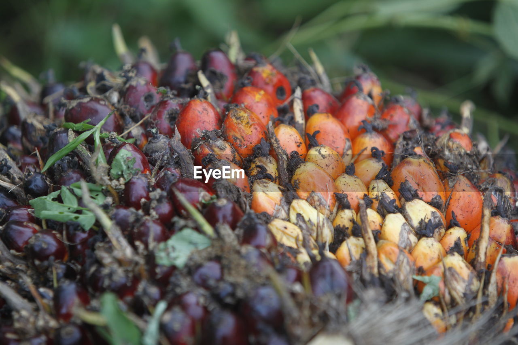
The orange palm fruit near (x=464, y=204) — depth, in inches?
around 18 in
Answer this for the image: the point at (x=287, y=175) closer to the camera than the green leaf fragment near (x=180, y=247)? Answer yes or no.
no
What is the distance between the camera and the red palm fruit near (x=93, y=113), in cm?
around 47 cm
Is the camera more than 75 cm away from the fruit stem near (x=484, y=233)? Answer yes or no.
no
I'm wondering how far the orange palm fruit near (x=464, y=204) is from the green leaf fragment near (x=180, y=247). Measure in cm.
around 19 cm
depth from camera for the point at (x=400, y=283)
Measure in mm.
around 404 mm
